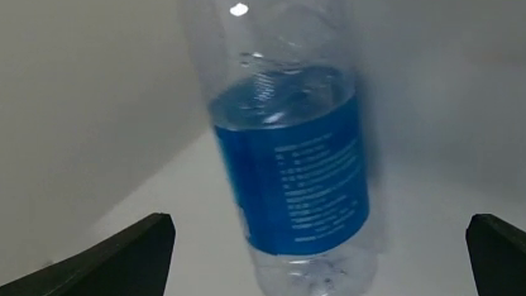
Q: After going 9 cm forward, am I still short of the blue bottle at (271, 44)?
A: Yes.
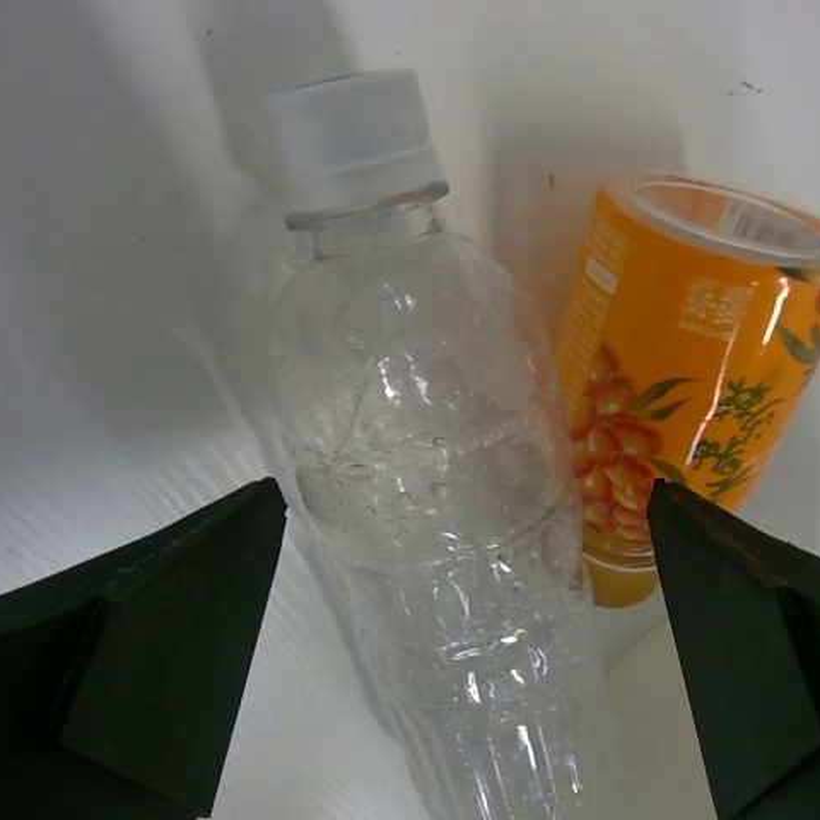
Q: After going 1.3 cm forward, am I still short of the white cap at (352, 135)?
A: Yes.
